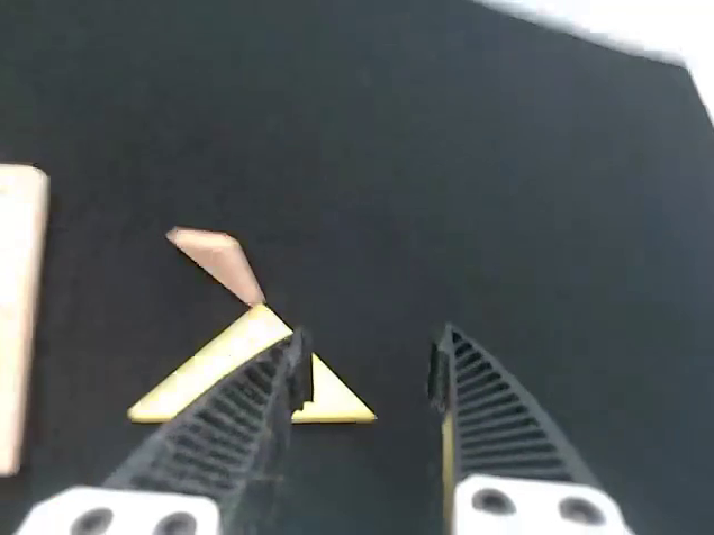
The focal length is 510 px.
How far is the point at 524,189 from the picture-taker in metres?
0.332

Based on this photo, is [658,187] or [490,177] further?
[658,187]

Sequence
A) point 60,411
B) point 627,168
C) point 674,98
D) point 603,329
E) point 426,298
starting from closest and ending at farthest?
point 60,411, point 426,298, point 603,329, point 627,168, point 674,98

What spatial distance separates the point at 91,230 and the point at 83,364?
0.058 meters

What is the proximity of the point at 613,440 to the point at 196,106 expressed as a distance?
0.926ft

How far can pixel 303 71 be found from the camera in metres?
0.302

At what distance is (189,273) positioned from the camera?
227 millimetres

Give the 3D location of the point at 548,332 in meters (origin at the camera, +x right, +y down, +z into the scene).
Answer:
(0.107, 0.036, 0.290)

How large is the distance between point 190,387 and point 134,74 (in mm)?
162

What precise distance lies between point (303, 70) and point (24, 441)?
0.233 metres

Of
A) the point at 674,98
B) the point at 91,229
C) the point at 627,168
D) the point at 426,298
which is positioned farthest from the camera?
the point at 674,98

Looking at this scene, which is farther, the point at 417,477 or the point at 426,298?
the point at 426,298

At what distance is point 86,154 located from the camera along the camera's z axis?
0.231m

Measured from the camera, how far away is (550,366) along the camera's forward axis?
281mm

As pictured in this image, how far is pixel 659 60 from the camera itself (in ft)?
1.568

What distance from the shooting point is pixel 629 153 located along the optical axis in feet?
1.290

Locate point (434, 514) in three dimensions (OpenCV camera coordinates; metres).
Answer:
(0.034, 0.107, 0.225)

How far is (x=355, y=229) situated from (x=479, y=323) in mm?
83

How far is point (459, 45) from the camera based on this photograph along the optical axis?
369 mm

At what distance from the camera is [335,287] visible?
0.824 feet

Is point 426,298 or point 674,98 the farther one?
point 674,98

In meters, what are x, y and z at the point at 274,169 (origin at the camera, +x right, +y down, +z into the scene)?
(-0.043, -0.052, 0.266)

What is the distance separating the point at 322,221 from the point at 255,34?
0.127 m
